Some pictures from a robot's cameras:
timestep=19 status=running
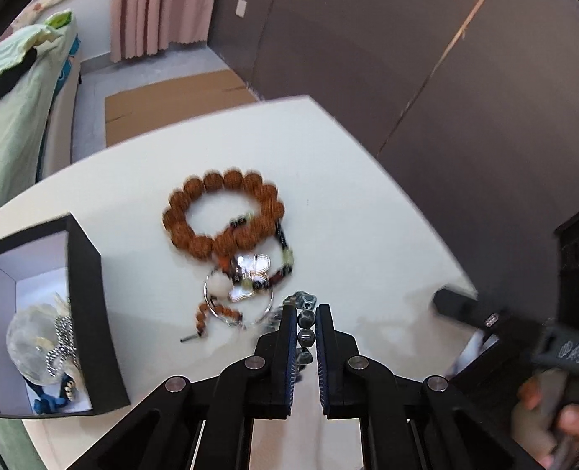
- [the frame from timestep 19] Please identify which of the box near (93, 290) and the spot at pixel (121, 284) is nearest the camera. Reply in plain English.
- I'd say the box near (93, 290).
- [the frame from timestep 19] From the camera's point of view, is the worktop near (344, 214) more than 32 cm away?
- No.
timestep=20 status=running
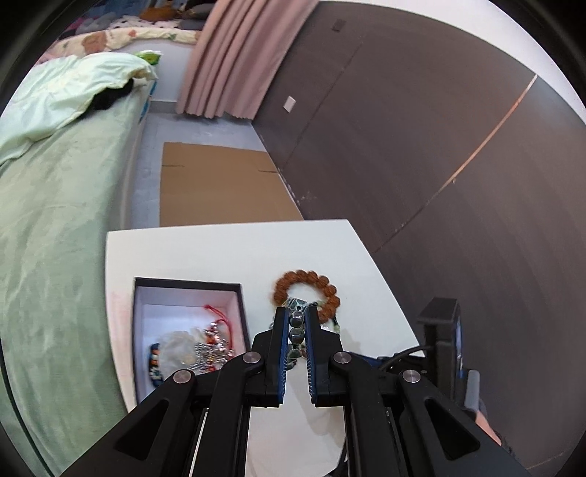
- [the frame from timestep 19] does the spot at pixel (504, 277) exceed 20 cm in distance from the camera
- Yes.
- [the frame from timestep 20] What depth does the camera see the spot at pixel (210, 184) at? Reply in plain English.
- I'd estimate 98.2 cm.
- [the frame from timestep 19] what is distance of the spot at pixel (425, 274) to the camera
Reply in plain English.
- Looks like 22.3 cm.
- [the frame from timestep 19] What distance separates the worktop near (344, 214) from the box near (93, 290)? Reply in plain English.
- That's roughly 21.6 cm.
